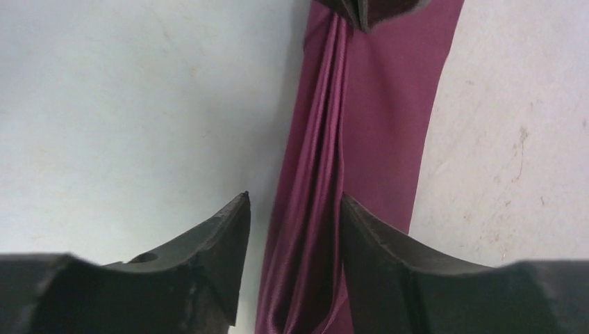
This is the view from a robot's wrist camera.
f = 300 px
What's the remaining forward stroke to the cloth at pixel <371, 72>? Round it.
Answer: Approximately 7 centimetres.
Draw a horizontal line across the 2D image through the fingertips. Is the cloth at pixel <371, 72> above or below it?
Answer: In the 2D image, the cloth at pixel <371, 72> is above the fingertips.
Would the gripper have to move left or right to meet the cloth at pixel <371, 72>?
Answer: For the cloth at pixel <371, 72>, it's right.
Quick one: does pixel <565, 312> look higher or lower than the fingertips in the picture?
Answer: In the picture, pixel <565, 312> appears lower than the fingertips.
